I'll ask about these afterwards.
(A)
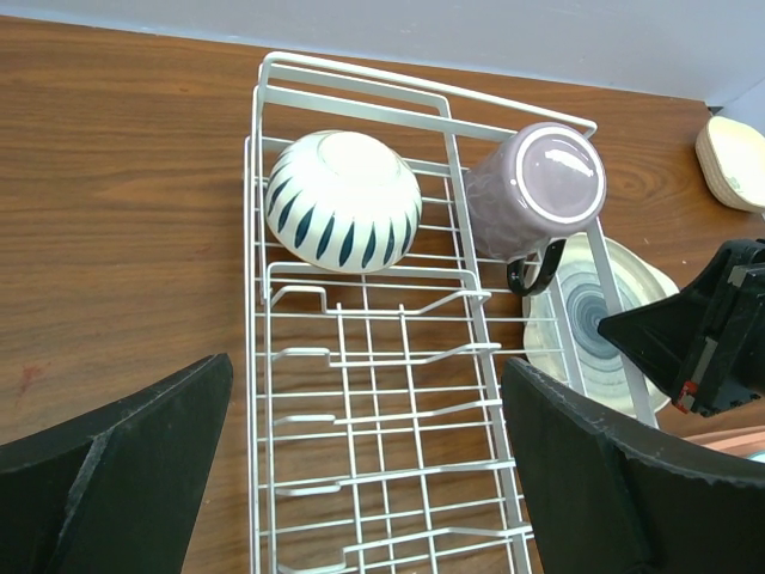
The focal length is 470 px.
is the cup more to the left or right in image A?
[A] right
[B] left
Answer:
[A]
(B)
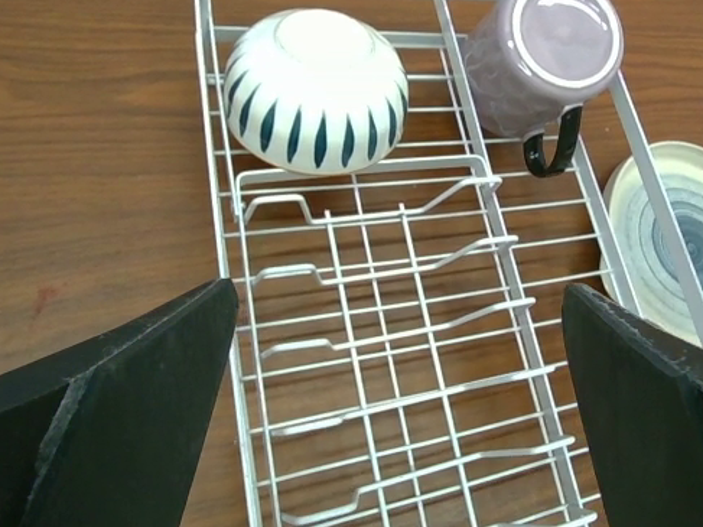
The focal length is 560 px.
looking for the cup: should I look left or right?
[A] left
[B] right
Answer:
[B]
